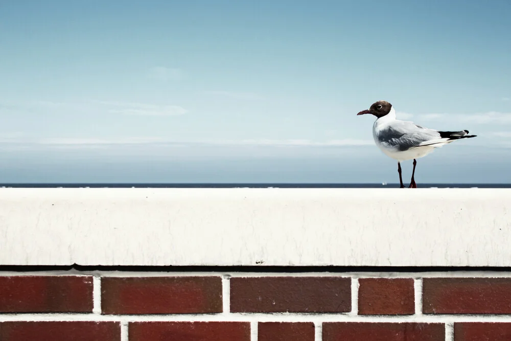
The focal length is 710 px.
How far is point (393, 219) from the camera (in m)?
1.435
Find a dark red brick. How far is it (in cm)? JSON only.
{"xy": [161, 295], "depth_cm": 143.5}
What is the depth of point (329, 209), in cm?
143.5
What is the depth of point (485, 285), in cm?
143.9
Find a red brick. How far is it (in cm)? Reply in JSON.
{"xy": [291, 294], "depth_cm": 143.5}
